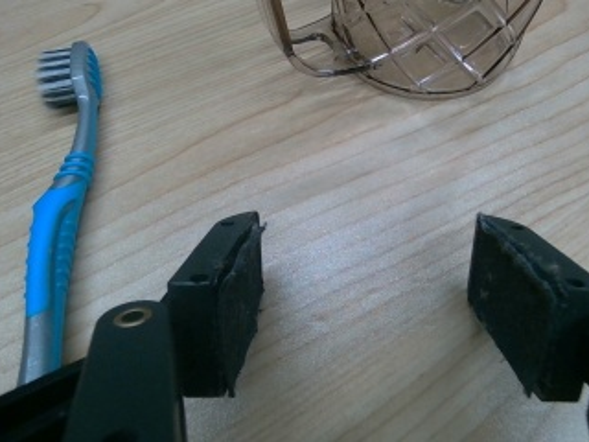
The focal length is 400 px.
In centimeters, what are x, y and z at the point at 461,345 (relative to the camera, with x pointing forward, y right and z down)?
(9.7, 4.2, 3.1)

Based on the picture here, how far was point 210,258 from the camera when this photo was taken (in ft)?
0.242

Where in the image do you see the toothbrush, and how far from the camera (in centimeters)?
[61, 205], 11.5 centimeters

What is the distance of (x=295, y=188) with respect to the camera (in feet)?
0.410

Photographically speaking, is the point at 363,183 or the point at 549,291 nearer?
the point at 549,291

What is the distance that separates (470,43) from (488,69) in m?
0.017

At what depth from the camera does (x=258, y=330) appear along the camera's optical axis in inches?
4.07

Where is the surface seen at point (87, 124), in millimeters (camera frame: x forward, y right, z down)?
(134, -66, -31)

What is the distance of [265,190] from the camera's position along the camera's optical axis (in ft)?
0.412

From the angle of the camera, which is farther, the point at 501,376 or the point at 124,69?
the point at 124,69

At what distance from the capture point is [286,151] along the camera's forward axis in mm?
133

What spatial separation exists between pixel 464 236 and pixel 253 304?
0.064 metres

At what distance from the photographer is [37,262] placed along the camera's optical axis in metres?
0.104

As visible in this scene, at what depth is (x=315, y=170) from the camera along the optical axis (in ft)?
0.420

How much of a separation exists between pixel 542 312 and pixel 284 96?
112 mm

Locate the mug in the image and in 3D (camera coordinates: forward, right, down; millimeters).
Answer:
(407, 45), at (125, 36, -56)

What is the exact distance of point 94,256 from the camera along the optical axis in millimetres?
118

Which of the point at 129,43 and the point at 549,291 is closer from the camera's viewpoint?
the point at 549,291
